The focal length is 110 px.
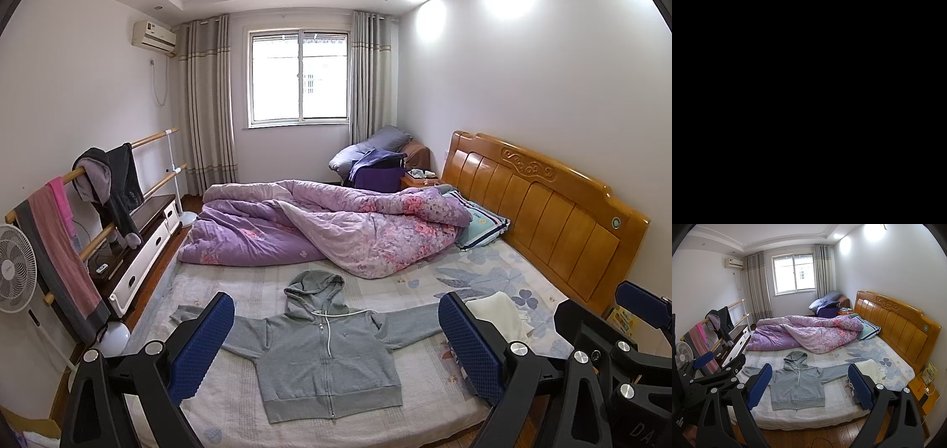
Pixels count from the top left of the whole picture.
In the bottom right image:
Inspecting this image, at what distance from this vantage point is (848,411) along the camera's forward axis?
2.025 feet

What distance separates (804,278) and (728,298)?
2.436 metres

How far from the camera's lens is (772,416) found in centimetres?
60.5

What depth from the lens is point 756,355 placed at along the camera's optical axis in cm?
127.6

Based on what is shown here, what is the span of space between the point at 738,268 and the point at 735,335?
6.830 ft

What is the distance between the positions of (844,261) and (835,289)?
1151 mm

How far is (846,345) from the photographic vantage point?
133.5 cm

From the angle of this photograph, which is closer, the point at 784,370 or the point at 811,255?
the point at 784,370

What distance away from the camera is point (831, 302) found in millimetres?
2609

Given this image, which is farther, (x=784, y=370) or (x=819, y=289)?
(x=819, y=289)

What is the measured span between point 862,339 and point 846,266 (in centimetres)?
218.2

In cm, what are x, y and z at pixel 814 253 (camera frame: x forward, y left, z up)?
(264.1, -18.4, 277.2)

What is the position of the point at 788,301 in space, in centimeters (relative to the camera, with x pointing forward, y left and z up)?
(329.9, 68.3, 120.8)

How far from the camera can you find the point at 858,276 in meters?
1.897

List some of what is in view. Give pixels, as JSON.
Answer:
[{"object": "bedside table", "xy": [930, 403]}]

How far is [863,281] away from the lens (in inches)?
69.72

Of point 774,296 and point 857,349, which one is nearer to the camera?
point 857,349

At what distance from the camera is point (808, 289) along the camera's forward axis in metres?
3.269
